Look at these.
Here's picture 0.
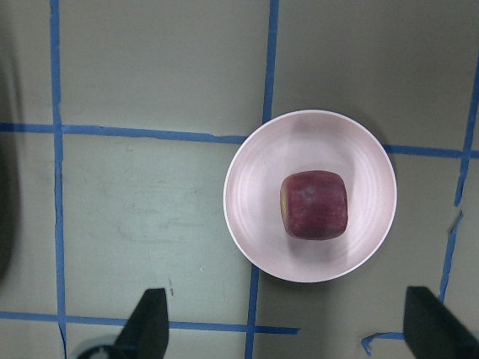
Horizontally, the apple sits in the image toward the right.
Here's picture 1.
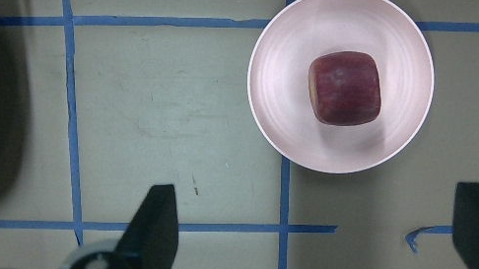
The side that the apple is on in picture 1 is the right.
